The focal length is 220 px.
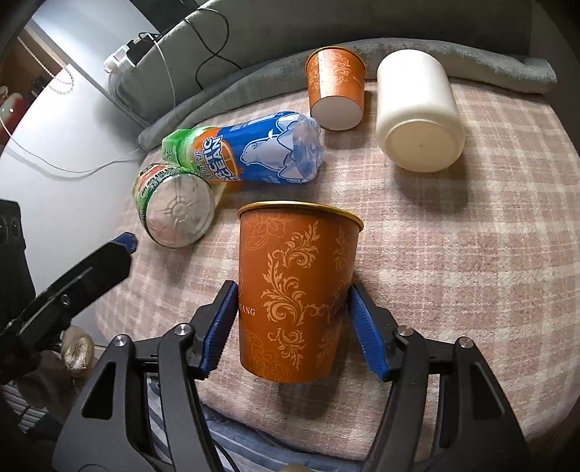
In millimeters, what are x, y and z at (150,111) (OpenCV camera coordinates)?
(-352, -295, 421)

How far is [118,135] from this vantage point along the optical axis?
0.429 metres

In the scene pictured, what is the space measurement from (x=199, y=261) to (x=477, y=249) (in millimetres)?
253

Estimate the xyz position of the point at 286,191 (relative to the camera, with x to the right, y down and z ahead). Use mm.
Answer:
(-5, -36, 213)

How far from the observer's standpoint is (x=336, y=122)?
204 mm

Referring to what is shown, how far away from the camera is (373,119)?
20.7cm

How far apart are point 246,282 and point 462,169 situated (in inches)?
7.41

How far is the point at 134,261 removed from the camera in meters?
0.289

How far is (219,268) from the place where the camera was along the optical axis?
0.207 metres

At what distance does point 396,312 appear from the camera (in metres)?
0.128

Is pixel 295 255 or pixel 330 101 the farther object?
pixel 330 101

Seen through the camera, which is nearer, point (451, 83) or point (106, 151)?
point (451, 83)

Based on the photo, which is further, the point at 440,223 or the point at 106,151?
the point at 106,151

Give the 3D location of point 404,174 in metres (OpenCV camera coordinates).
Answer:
(0.095, -0.046, 0.167)

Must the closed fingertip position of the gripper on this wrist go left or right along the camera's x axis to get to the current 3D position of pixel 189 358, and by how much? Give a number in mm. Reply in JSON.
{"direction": "left", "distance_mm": 37}

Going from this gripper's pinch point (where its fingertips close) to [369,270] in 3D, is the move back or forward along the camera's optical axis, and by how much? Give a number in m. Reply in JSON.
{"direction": "forward", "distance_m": 0.020}

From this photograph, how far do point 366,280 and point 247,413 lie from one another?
0.476ft

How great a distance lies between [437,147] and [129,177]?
660 mm

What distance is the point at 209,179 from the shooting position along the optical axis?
0.228 m

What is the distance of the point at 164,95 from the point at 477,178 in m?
0.557

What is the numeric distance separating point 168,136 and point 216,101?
115 mm

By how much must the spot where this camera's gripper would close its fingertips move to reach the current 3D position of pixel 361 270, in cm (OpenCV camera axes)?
(4.9, -0.8, 2.2)

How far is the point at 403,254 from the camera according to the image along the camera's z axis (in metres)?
0.143

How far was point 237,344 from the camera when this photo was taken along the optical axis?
16.7cm

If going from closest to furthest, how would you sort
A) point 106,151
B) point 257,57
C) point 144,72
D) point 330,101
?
1. point 330,101
2. point 257,57
3. point 144,72
4. point 106,151

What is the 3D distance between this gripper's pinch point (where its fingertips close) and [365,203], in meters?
0.093

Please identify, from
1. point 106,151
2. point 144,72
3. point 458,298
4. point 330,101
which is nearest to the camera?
point 458,298
